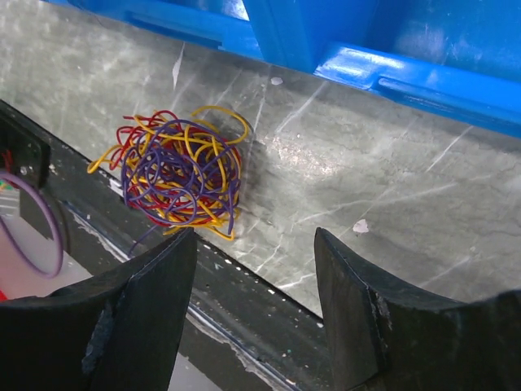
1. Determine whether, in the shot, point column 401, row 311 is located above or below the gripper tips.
below
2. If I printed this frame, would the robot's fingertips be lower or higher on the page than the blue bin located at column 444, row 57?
lower
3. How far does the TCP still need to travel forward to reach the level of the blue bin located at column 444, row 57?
0.070 meters
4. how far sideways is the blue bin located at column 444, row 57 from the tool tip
right 0.092 meters
